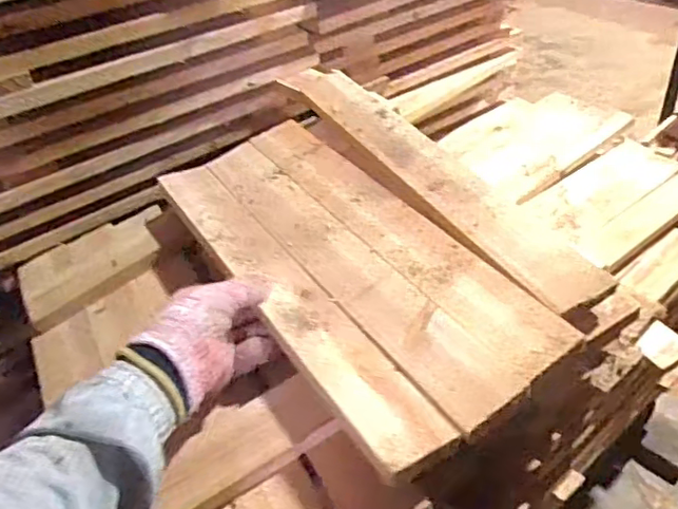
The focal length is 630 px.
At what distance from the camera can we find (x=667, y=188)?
1.051m

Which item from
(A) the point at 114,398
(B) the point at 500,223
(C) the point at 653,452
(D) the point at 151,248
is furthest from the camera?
(C) the point at 653,452

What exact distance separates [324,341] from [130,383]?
15.5 cm

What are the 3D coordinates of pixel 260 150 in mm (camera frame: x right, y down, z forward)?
(-92, -124, 764)

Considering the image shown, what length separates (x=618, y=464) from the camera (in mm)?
1370

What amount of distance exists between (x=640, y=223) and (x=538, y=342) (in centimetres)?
63.4

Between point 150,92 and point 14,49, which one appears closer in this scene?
point 14,49

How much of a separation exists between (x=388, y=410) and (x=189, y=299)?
0.185 meters

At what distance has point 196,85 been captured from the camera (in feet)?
2.773

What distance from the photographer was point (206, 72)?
0.840 metres

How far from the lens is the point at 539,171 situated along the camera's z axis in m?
1.080

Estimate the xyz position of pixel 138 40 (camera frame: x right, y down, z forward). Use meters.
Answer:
(-0.237, -0.254, 0.771)

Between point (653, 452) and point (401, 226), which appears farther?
point (653, 452)

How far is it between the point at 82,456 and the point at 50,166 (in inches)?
17.76

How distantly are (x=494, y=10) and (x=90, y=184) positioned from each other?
0.752 m

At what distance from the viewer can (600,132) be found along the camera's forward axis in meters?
1.135

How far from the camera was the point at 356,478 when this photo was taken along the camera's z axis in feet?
1.697

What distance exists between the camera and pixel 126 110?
0.809 meters

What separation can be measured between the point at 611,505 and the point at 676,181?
2.367 ft

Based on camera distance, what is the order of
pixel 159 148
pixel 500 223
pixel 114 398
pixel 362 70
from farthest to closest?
1. pixel 362 70
2. pixel 159 148
3. pixel 500 223
4. pixel 114 398

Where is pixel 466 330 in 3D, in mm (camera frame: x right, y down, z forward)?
(105, 62, 514)

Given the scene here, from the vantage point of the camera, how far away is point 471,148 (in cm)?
112.8
